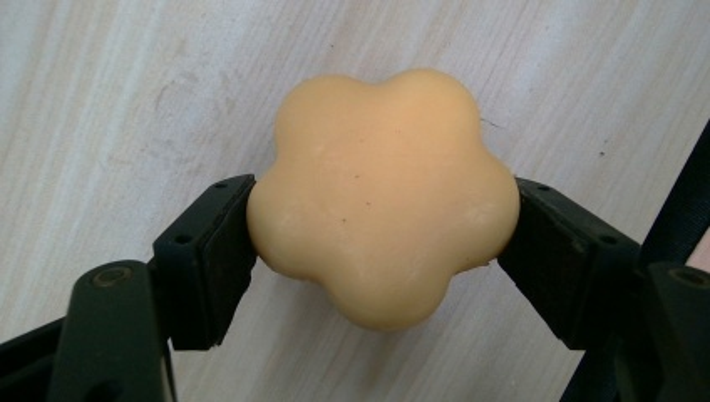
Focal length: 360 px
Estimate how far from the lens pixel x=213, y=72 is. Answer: Roughly 12.4 cm from the viewpoint.
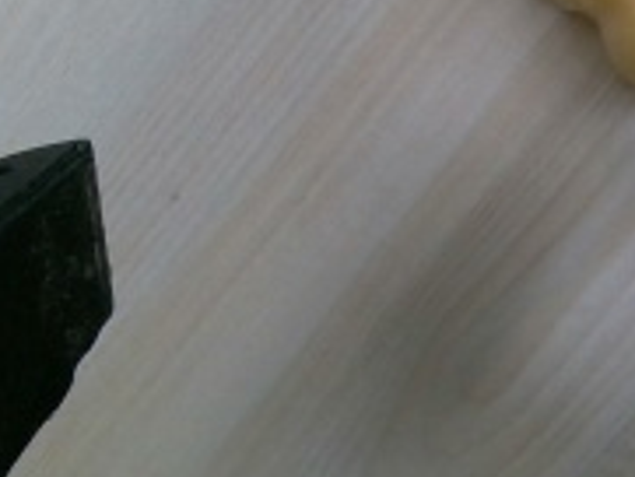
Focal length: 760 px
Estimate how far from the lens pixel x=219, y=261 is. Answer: Roughly 16.3 cm from the viewpoint.
